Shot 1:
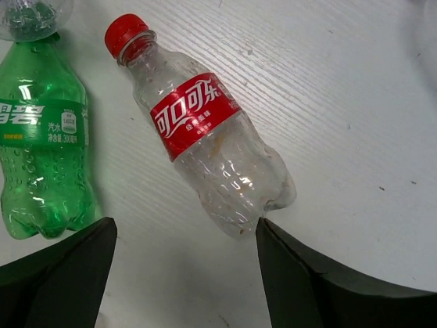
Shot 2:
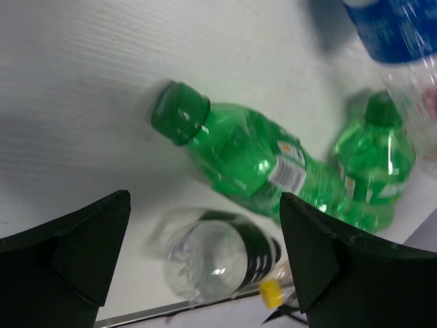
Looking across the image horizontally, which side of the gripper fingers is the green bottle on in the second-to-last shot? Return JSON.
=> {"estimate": "left"}
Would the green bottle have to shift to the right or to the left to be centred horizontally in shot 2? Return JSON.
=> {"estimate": "left"}
